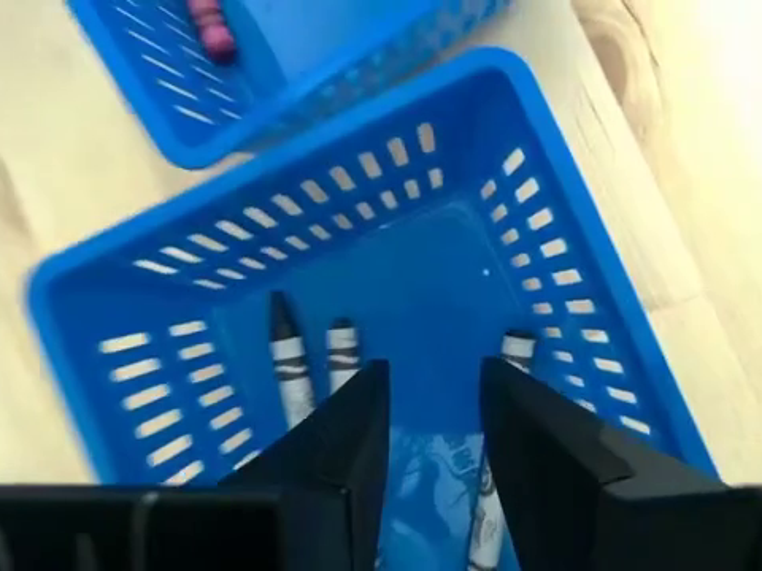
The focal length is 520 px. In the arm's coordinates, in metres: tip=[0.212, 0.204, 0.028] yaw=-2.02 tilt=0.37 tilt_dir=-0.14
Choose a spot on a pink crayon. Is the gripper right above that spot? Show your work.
Pink crayon: pixel (221, 53)
Going straight down, the gripper lands at: (445, 351)
Offset right in the picture ~ -0.067 m
Offset up in the picture ~ 0.088 m
Picture right, in the arm's axes = (cos(yaw), sin(yaw)) = (cos(-2.02), sin(-2.02)) = (-0.434, -0.901)
Picture up, in the arm's axes = (-sin(yaw), cos(yaw)) = (0.901, -0.434)
Move = offset right * picture right + offset up * picture up = -0.067 * (-0.434, -0.901) + 0.088 * (0.901, -0.434) = (0.108, 0.022) m
Target = tip + move = (0.212, 0.204) + (0.108, 0.022) = (0.320, 0.226) m
Length of the move = sqrt(0.108**2 + 0.022**2) = 0.110 m
Lined up (within 0.02 m)? 0.110 >= 0.02, so no
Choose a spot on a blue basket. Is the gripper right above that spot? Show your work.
Blue basket: pixel (411, 216)
Going straight down, the gripper lands at: (445, 351)
Offset right in the picture ~ -0.010 m
Offset up in the picture ~ 0.040 m
Picture right, in the arm's axes = (cos(yaw), sin(yaw)) = (cos(-2.02), sin(-2.02)) = (-0.434, -0.901)
Picture up, in the arm's axes = (-sin(yaw), cos(yaw)) = (0.901, -0.434)
Move = offset right * picture right + offset up * picture up = -0.010 * (-0.434, -0.901) + 0.040 * (0.901, -0.434) = (0.040, -0.008) m
Target = tip + move = (0.212, 0.204) + (0.040, -0.008) = (0.252, 0.196) m
Length of the move = sqrt(0.040**2 + (-0.008)**2) = 0.041 m
Lined up (within 0.02 m)? 0.041 >= 0.02, so no
